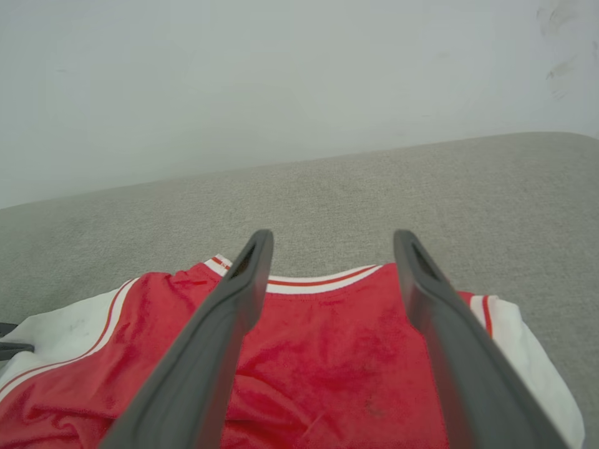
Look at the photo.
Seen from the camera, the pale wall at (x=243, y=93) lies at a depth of 21.5 in.
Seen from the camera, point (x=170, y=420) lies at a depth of 2.2 in.
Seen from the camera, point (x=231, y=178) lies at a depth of 17.1 in.
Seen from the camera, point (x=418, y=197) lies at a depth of 12.1 in.
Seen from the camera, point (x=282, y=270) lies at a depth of 10.5 in.
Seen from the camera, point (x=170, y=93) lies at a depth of 22.0 in.
